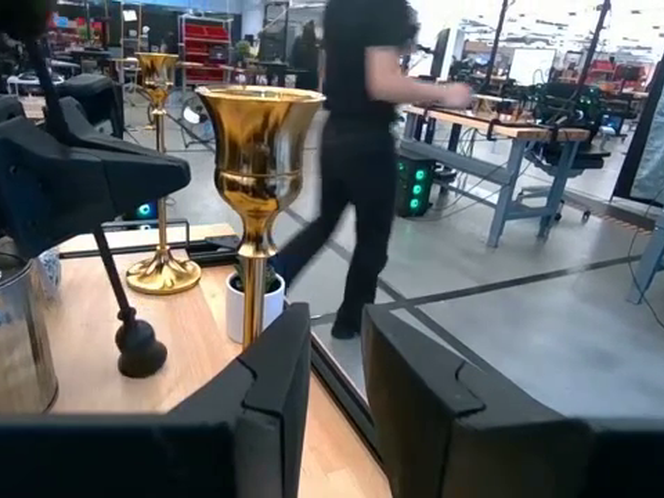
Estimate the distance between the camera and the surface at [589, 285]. 2.88m
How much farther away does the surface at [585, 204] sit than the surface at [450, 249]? 1.33m
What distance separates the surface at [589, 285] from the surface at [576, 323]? 0.55m
